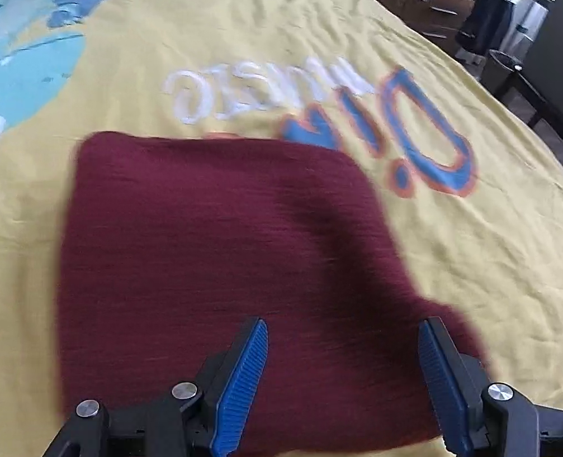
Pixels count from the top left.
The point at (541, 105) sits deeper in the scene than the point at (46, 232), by 51.4 cm.
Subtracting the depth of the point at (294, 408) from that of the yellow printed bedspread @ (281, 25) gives 33.2 cm.
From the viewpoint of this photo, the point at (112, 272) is 20.3 cm away.
